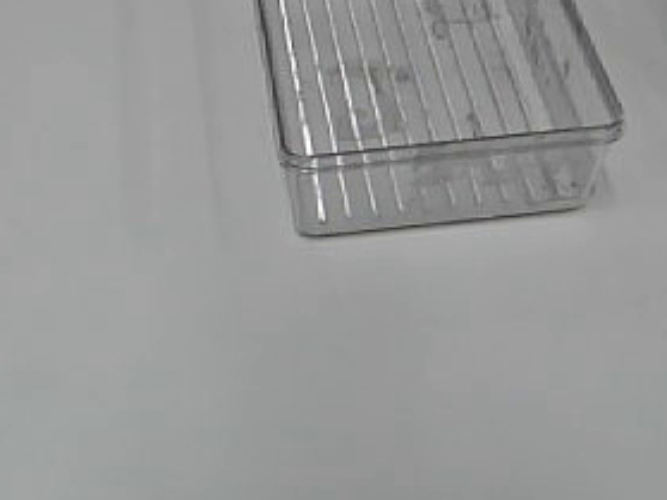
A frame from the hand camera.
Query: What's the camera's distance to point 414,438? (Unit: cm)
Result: Around 41.8 centimetres.
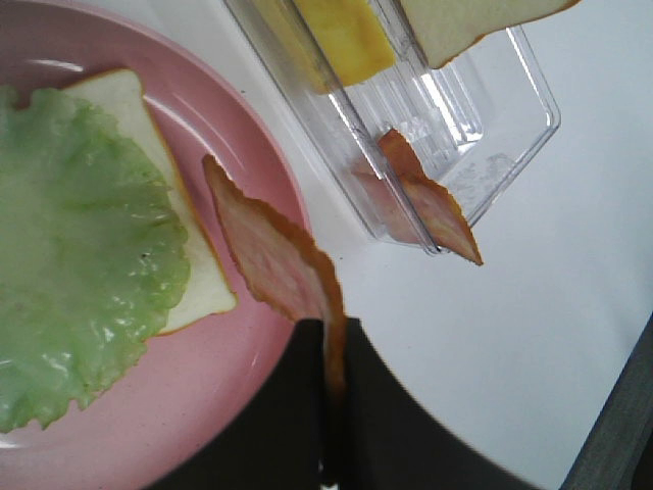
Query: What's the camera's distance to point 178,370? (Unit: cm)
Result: Around 22.5 centimetres.
